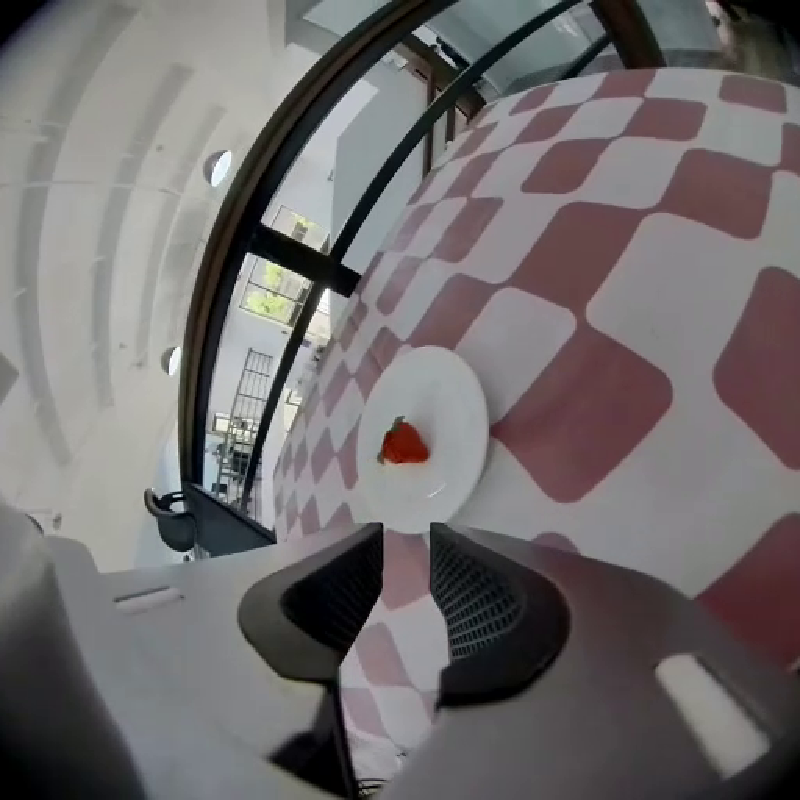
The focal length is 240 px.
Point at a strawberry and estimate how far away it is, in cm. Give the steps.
Location: (403, 444)
Opposite edges: (403, 421), (403, 463)
Size in pixels = 463 - 421 = 42 px
Actual size ≈ 3.3 cm
Depth = focal length * actual size / size in pixels = 240 * 3.3 / 42 = 18.9 cm
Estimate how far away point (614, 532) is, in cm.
8.1
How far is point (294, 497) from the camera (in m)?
0.424
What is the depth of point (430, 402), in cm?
19.3
